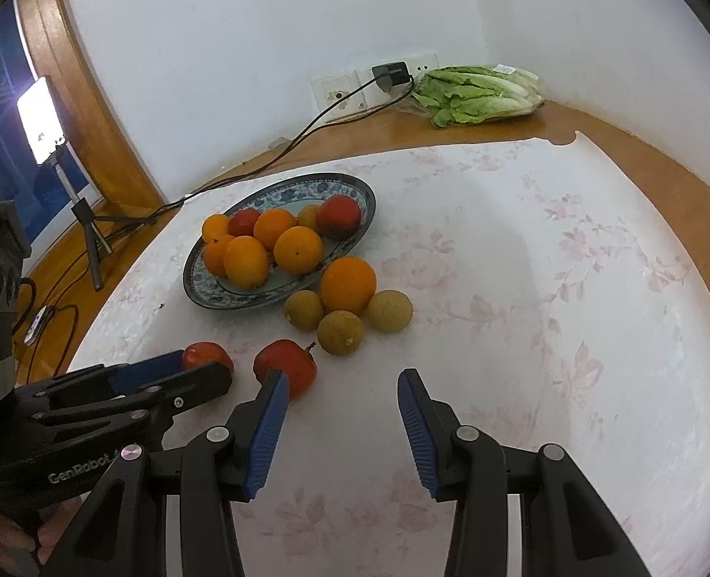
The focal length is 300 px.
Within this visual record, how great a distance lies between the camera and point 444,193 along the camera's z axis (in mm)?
245

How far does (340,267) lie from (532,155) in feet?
0.827

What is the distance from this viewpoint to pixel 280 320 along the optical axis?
194mm

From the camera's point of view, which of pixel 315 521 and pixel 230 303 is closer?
pixel 315 521

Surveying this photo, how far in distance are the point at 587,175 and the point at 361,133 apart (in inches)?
12.77

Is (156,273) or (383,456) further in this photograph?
(156,273)

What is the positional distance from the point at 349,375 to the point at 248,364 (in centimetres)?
6.7

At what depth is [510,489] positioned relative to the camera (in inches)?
2.40

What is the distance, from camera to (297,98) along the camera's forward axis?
1.491 ft

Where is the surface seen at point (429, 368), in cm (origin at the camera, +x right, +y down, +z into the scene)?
(3.8, 4.0, 14.6)

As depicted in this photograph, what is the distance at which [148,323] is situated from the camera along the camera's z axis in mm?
234

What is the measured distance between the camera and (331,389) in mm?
152

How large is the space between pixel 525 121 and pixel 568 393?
0.407m

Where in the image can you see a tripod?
(83, 211)

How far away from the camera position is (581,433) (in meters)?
0.098

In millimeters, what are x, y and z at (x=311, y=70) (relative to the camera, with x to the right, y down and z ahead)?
(-73, -387, 428)

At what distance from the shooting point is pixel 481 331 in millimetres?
151

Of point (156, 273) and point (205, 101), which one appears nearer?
point (156, 273)
